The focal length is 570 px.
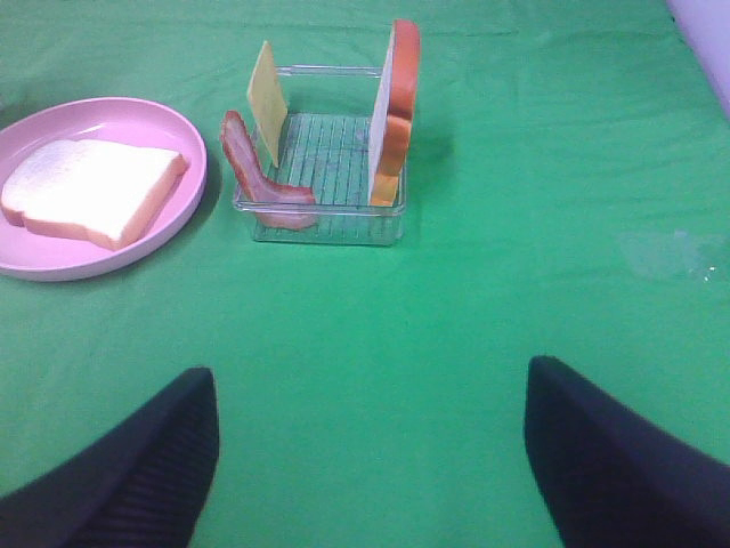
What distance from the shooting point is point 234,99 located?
597 mm

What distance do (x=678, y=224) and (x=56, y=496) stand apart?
0.509 metres

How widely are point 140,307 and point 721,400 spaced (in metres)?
0.407

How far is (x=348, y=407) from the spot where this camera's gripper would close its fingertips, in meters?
0.265

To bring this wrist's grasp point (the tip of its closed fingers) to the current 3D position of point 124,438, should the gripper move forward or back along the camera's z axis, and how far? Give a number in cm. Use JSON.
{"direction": "back", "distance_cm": 3.3}

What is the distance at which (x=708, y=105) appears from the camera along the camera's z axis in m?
0.588

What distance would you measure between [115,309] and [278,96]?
0.826 feet

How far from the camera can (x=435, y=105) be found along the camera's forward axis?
590mm

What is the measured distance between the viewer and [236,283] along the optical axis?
44.1cm

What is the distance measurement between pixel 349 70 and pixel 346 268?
8.58 inches

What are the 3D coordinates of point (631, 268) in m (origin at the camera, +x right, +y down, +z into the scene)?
(0.208, 0.012, 0.450)

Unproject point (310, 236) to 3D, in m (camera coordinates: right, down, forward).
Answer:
(-0.045, -0.014, 0.469)

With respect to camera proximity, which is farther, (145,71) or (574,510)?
(145,71)

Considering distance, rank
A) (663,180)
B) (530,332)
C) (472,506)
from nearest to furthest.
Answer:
1. (472,506)
2. (530,332)
3. (663,180)

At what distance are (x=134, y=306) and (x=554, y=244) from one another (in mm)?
333

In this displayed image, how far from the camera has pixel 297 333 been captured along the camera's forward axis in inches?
16.22

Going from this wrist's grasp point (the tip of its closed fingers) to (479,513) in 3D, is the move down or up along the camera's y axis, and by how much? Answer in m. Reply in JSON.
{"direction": "down", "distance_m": 0.119}

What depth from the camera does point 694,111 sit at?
0.581 metres

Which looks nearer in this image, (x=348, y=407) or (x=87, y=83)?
(x=348, y=407)

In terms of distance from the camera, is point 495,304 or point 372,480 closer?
point 372,480

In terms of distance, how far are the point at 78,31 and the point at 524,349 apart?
62.8cm

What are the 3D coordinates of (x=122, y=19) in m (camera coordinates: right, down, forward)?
(-0.295, -0.284, 0.700)

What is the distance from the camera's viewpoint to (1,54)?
2.139ft

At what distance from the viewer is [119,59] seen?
64.4cm

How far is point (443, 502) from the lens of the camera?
1.105 feet

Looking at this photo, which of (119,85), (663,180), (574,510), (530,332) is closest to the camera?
(574,510)

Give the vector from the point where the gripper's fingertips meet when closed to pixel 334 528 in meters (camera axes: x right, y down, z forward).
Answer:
(-0.018, 0.125, 0.208)
